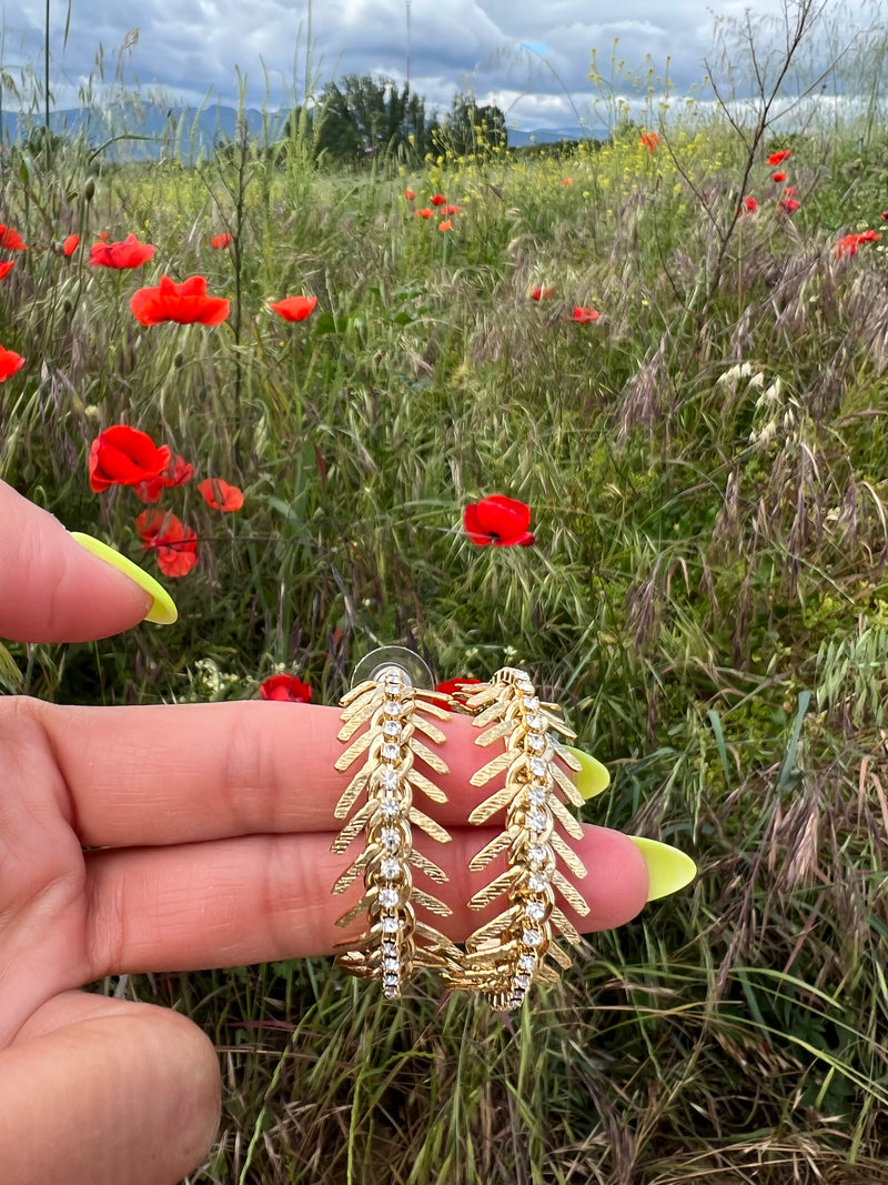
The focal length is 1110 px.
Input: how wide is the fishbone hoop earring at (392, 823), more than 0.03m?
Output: No.
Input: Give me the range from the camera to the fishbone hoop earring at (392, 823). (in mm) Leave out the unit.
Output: 137
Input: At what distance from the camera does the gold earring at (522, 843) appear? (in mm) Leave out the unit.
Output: 137
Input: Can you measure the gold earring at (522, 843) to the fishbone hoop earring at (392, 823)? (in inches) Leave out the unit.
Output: 0.6
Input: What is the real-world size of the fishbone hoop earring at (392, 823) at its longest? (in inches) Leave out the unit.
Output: 1.7
